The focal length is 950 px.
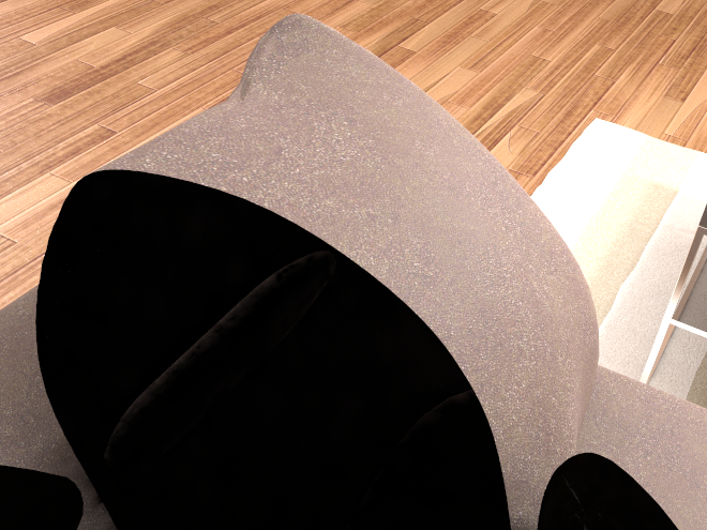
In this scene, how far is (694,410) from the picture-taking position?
1.32 metres

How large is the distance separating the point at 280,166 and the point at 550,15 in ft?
10.8

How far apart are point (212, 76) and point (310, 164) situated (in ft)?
7.76

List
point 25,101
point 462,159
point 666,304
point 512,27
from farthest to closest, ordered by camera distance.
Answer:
point 512,27 → point 25,101 → point 666,304 → point 462,159

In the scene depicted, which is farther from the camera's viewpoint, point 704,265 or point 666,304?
point 666,304

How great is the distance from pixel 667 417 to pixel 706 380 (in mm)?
986

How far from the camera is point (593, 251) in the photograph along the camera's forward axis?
2.58 meters

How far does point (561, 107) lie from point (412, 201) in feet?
8.05

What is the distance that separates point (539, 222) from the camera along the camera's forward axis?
3.80 feet

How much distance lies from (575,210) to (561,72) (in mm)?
967

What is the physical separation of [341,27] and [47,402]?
2.91m

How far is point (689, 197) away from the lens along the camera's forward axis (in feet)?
9.37

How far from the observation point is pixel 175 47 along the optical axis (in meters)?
3.36

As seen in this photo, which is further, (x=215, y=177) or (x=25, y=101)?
(x=25, y=101)

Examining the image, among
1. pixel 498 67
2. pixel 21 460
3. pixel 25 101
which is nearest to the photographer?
pixel 21 460

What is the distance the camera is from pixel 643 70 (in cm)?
361

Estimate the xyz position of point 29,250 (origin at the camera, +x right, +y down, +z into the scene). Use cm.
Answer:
(-80, -4, 236)

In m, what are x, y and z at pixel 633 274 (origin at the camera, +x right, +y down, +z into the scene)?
(0.74, 0.03, 2.50)

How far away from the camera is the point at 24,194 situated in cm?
255

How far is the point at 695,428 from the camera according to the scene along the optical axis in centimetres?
128

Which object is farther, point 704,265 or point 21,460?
point 704,265

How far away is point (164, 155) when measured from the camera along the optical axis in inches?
35.5

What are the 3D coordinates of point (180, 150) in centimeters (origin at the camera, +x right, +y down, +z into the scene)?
(-17, -11, 92)
